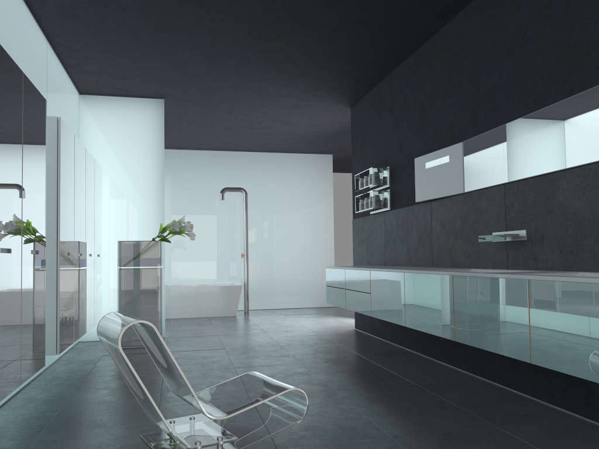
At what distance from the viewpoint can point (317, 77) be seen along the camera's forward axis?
740cm

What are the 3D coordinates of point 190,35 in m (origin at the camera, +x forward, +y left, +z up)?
(5.95, 1.25, 2.30)

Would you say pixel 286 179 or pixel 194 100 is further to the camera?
pixel 286 179

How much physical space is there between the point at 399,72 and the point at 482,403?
4.48m

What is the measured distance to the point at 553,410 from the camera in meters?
4.05

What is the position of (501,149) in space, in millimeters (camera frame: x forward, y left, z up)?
(4739, -1841, 790)

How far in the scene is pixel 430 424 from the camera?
3738 millimetres

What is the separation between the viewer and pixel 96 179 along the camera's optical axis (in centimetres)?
703

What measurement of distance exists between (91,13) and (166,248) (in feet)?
23.1

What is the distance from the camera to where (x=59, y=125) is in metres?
4.86

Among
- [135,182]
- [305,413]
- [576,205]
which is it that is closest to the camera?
[305,413]

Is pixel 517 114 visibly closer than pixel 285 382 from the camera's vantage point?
Yes

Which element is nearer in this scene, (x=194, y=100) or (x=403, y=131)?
(x=403, y=131)

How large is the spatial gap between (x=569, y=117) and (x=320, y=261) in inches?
356

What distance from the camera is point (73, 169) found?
5.49 metres

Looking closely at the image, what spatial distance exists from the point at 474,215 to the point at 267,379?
275 centimetres

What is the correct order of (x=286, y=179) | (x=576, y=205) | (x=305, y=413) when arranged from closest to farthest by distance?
(x=305, y=413) → (x=576, y=205) → (x=286, y=179)

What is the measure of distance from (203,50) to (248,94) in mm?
1772

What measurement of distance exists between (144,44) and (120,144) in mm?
2273

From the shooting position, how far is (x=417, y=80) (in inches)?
254

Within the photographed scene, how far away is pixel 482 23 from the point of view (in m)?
5.08

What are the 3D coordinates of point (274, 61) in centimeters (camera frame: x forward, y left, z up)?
(678, 33, 228)

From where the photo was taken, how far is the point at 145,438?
11.5 feet
